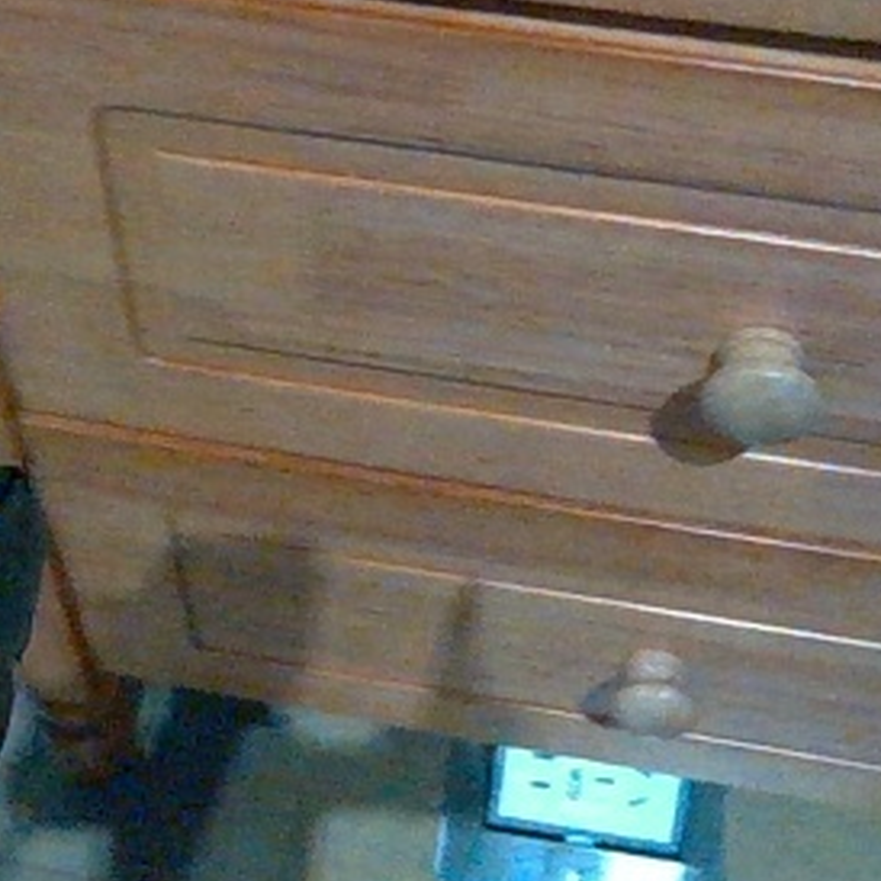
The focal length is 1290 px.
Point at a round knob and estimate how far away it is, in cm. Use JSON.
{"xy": [760, 397], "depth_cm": 26.0}
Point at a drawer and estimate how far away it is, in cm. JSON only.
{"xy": [294, 567], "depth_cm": 37.1}
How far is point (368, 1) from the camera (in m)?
0.231
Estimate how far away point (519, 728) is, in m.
0.422
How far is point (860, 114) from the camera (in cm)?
22.8
